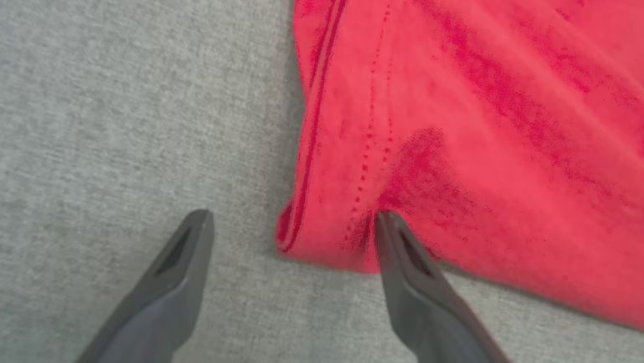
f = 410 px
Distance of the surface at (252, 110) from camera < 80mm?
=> No
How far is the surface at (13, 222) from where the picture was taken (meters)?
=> 0.084m
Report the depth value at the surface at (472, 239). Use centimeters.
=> 12.5cm
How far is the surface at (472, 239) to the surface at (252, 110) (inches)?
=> 2.9in
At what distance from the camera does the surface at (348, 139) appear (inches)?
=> 4.4in
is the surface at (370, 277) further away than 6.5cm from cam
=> Yes
